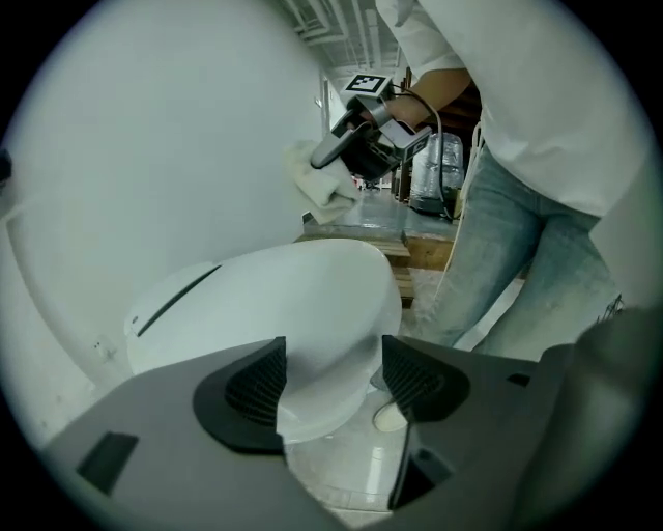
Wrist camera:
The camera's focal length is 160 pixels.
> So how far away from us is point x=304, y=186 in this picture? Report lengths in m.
Point x=304, y=186 sits about 0.22 metres away.
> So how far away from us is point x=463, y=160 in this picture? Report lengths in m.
Point x=463, y=160 sits about 1.38 metres away.
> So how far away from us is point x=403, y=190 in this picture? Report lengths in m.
Point x=403, y=190 sits about 2.63 metres away.
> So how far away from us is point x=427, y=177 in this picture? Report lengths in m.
Point x=427, y=177 sits about 1.64 metres away.
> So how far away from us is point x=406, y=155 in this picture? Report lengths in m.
Point x=406, y=155 sits about 0.19 metres away.
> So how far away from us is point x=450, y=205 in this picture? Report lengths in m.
Point x=450, y=205 sits about 1.63 metres away.
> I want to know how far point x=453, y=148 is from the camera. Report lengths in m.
Depth: 1.37 metres.
